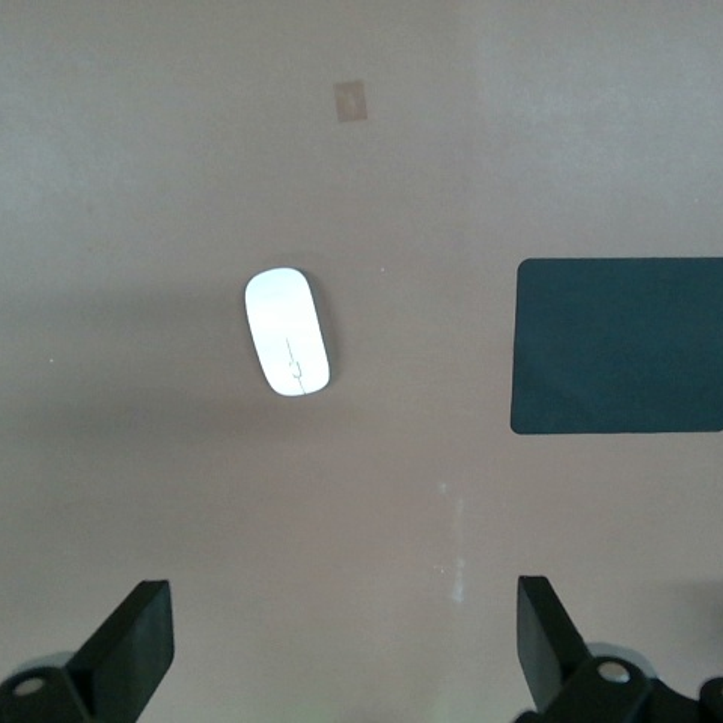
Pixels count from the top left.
<question>Teleop check — nudging the hand 20 centimetres forward, would it still be short of the mouse at [286, 333]? Answer yes or no.</question>
<answer>Yes.</answer>
<question>Left or right of the gripper: the mouse at [286, 333]?</question>
<answer>left</answer>
